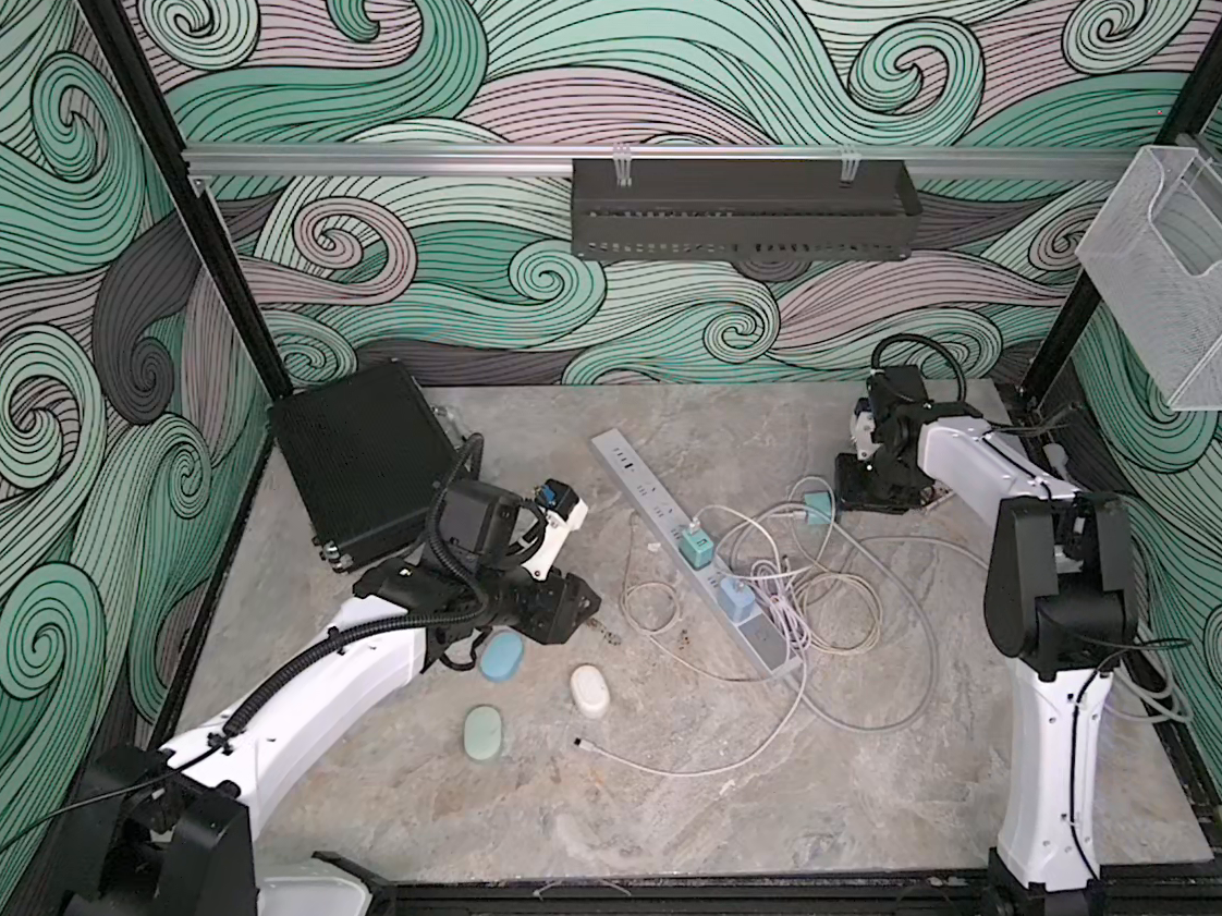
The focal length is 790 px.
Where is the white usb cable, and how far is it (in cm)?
(725, 676), 93.3 cm
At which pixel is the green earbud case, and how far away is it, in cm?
(485, 727), 87.5 cm
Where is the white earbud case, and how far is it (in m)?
(590, 688), 0.902 m
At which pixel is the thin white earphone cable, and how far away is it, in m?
(622, 587), 1.007 m
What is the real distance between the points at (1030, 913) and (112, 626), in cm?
93.8
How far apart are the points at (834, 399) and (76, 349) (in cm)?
98.5
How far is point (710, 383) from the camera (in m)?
1.25
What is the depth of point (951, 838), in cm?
82.2
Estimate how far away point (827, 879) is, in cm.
81.3
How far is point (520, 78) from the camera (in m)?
0.92
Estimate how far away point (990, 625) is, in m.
0.65
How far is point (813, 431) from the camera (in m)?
1.18
